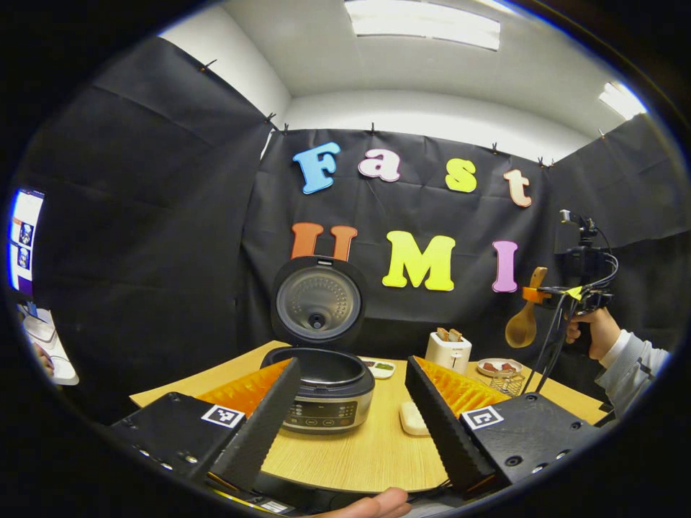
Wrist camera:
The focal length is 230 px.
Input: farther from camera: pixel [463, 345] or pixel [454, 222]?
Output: pixel [454, 222]
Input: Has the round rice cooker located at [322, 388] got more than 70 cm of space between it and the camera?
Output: no
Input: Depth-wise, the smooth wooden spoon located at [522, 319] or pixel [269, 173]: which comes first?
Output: the smooth wooden spoon located at [522, 319]
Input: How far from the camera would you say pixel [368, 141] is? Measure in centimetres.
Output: 116.6 cm
